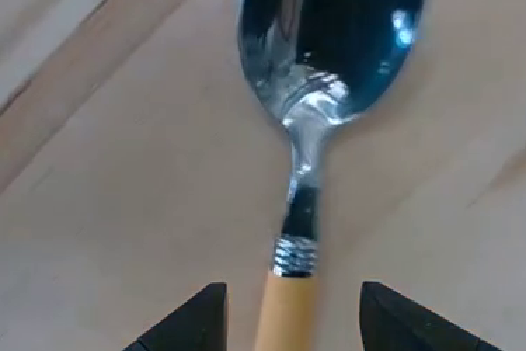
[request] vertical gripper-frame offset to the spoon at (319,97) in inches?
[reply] up: 1.8
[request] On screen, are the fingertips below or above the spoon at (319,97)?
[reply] below
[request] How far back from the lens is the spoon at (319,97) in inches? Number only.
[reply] 4.5
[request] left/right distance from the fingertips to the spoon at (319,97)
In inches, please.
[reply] right: 0.2
